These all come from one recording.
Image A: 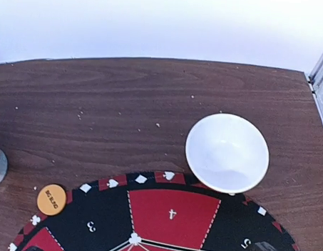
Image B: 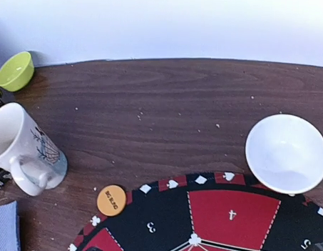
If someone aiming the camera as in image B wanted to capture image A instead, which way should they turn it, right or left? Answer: right
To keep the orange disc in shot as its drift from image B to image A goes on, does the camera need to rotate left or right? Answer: left
